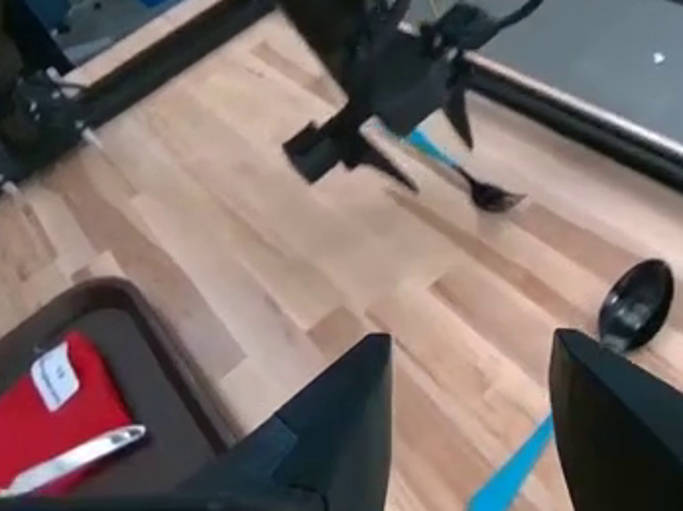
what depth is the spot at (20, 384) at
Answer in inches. roughly 22.1 in
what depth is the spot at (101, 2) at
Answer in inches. roughly 126.7 in
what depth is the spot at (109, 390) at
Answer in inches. roughly 20.5 in
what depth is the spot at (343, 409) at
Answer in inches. roughly 3.0 in
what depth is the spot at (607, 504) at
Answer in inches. roughly 3.0 in
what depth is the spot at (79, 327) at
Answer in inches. roughly 23.2 in
